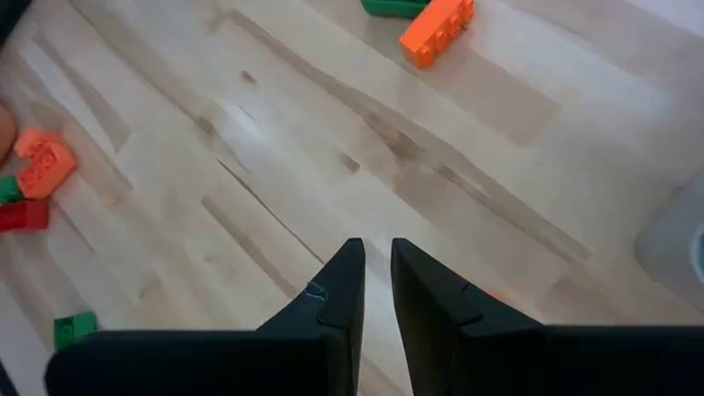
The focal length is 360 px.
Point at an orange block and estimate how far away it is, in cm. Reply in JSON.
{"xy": [42, 176], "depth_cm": 40.7}
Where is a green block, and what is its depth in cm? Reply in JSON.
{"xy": [74, 326], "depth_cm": 36.6}
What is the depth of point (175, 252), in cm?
36.3
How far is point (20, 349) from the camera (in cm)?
41.5
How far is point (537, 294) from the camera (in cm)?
25.9
